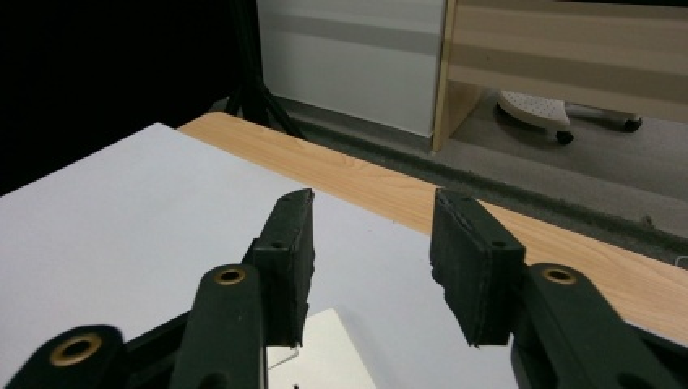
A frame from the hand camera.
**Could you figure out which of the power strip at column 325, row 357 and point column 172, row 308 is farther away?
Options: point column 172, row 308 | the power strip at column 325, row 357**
point column 172, row 308

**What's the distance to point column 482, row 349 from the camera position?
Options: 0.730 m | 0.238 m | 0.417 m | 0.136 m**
0.238 m

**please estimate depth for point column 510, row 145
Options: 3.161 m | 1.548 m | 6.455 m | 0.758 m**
1.548 m

